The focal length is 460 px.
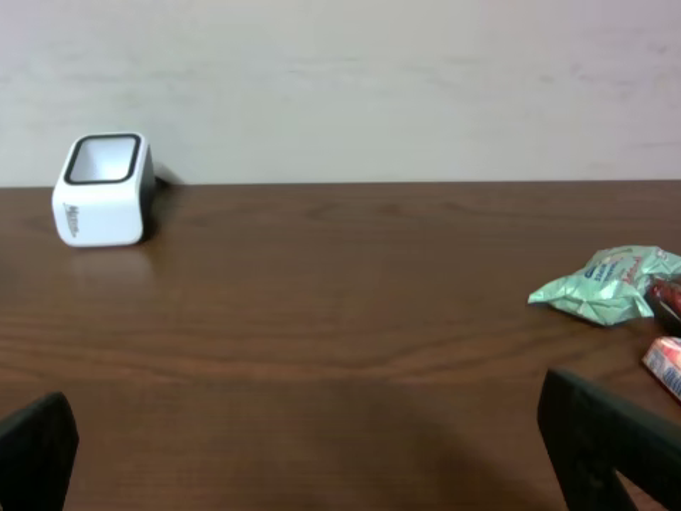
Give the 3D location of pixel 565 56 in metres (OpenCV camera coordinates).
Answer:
(0.249, -0.222, 0.536)

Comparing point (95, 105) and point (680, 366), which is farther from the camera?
point (95, 105)

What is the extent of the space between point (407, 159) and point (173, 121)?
29.3 centimetres

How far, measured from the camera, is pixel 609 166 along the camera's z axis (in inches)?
24.71

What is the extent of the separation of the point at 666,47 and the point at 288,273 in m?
0.484

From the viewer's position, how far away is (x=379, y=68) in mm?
523

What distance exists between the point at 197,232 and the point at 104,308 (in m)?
0.145

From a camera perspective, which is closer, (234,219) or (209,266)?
(209,266)

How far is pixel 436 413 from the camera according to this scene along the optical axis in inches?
12.00

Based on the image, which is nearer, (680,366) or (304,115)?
(680,366)

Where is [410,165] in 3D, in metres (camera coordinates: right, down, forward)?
(0.087, -0.114, 0.595)

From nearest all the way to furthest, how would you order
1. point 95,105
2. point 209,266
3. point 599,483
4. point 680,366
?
point 599,483, point 680,366, point 209,266, point 95,105

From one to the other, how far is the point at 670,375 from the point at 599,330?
6.5cm

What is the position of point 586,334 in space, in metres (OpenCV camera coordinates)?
(0.190, 0.061, 0.378)

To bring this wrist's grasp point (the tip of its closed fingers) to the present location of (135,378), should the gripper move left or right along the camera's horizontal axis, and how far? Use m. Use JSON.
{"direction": "left", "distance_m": 0.137}

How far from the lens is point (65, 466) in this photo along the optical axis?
0.088 m

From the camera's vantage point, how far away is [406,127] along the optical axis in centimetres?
56.6

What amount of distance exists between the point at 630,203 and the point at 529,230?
0.163 meters

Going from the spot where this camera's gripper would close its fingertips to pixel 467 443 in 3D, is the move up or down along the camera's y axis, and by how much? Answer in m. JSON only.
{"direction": "down", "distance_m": 0.079}

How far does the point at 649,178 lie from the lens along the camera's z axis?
641mm

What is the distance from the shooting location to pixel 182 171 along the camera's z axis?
1.887 feet

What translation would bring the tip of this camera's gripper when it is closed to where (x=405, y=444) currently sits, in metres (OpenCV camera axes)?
(0.048, 0.080, 0.189)

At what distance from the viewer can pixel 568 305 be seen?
1.265ft

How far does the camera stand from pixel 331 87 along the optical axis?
1.736 feet

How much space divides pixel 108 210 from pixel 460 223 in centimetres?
37.4

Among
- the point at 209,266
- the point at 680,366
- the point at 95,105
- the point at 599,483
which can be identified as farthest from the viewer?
the point at 95,105

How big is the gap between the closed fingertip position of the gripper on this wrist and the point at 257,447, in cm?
20.2
